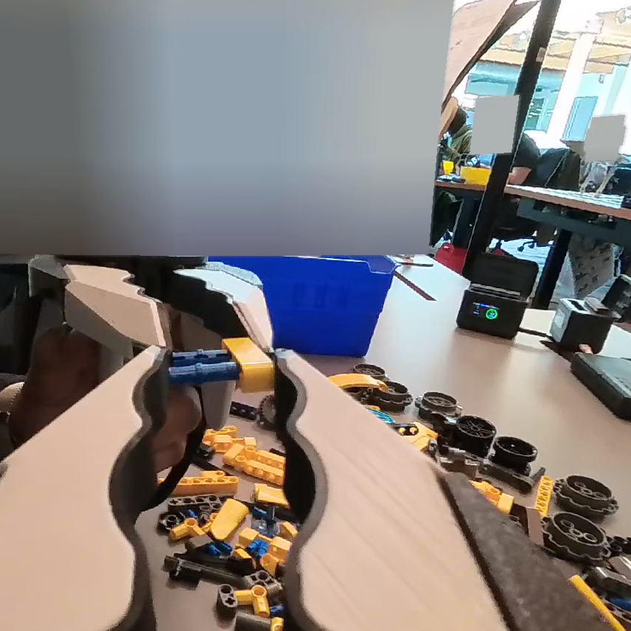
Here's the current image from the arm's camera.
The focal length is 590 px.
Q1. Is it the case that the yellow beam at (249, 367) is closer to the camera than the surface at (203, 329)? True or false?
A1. True

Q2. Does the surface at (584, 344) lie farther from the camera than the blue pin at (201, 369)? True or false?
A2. True

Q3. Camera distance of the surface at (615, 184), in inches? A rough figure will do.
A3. 156in

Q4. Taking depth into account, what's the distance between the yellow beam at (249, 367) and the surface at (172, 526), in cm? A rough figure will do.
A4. 20cm

